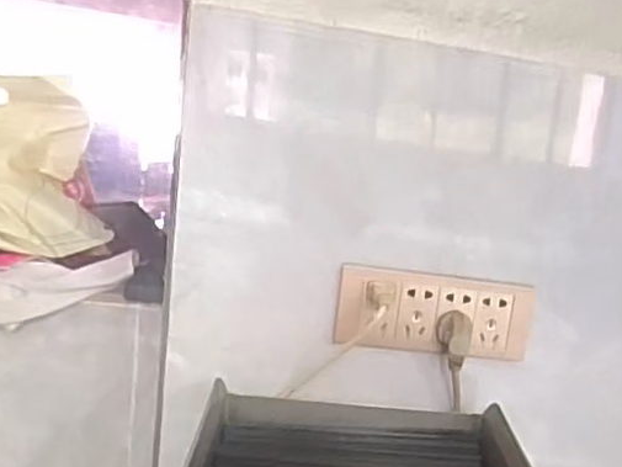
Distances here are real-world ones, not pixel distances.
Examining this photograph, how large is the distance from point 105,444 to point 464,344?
41.2 cm

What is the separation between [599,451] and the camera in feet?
2.357

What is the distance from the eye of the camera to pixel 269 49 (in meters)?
0.672

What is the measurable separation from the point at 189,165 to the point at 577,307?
1.315ft

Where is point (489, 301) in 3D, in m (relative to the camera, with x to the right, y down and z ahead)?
(0.173, 0.065, 0.688)

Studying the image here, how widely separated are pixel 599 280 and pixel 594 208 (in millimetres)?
74

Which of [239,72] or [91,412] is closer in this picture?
[239,72]

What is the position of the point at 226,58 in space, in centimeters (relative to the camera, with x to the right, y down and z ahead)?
(-7.0, -14.9, 67.0)

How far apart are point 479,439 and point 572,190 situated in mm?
264

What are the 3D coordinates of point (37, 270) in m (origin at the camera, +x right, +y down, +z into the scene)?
(-0.273, 0.041, 0.789)

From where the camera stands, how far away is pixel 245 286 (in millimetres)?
701

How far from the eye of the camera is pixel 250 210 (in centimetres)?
69.9

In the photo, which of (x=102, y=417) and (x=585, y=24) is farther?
(x=102, y=417)

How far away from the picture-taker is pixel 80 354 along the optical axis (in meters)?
0.797

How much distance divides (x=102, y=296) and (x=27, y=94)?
0.235 m

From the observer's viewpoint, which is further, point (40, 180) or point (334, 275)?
point (40, 180)

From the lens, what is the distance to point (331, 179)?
2.290 ft

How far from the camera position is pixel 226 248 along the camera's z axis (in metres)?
0.696

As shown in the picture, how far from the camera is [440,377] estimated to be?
0.711m

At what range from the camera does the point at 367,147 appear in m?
0.693

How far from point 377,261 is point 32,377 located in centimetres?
38.3
